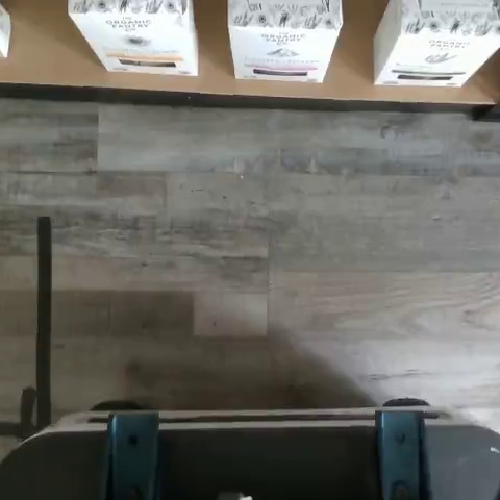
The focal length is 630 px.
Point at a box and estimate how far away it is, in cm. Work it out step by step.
Location: (281, 41)
Endpoints: (230, 41), (335, 41)
Size in pixels = 335 − 230 = 105 px
Physical size ≈ 11.8 cm
Distance from the camera = focal length × physical size / size in pixels = 630 × 11.8 / 105 = 70.8 cm
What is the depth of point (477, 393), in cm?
92.0
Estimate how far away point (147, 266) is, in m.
0.904
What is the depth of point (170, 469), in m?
0.557
